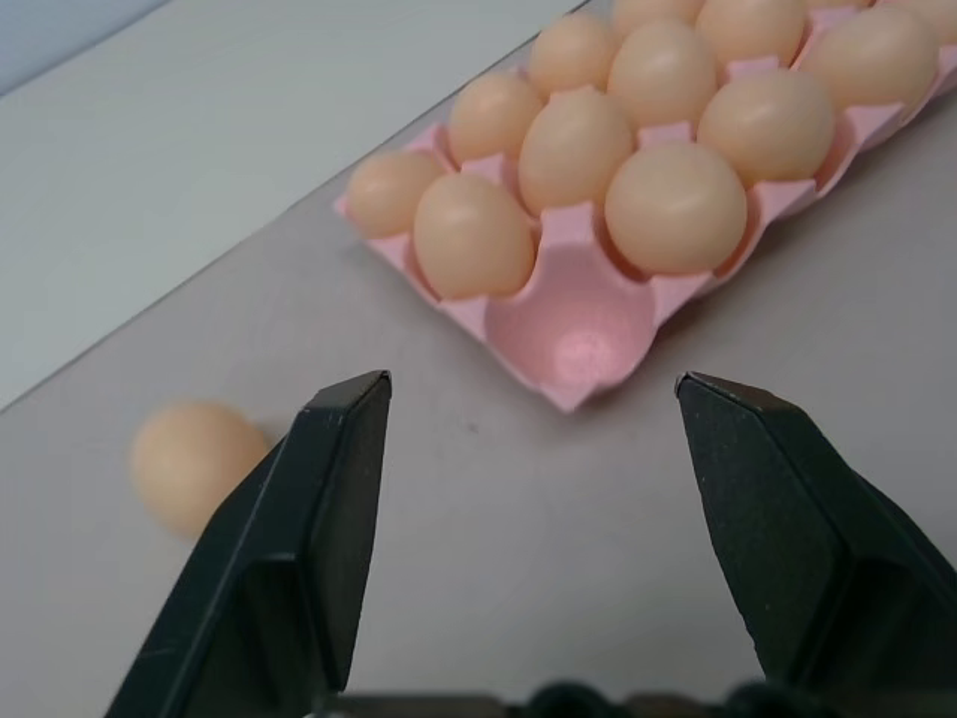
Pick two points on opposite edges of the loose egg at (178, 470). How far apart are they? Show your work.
Actual size: about 3.6 cm
Edges: (147, 508), (231, 407)
Size in pixels = sqrt((231 - 147)^2 + (508 - 407)^2) = 131 px
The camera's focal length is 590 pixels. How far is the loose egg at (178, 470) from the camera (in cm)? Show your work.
Depth = focal length * actual size / size in pixels = 590 * 3.6 / 131 = 16.2 cm
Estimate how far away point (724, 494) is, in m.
0.09
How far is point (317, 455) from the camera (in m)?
0.07
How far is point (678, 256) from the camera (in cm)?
16.1
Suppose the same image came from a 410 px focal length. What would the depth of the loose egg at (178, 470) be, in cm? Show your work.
Depth = focal length * actual size / size in pixels = 410 * 3.6 / 131 = 11.3 cm
